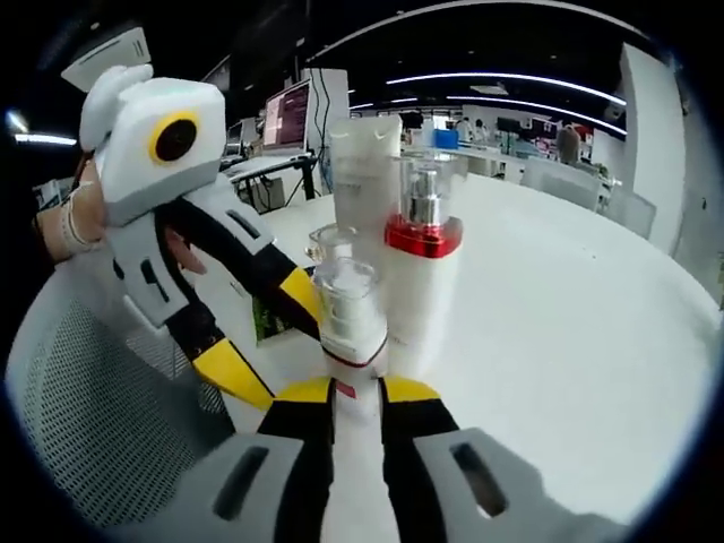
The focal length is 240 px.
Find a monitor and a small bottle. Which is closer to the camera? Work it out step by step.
Monitor: at (285, 125), depth: about 63.8 cm
Small bottle: at (353, 327), depth: about 10.1 cm
Depths: 10.1 < 63.8
Answer: small bottle
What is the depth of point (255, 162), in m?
0.672
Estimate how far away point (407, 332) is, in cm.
14.0
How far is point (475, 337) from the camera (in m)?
0.209
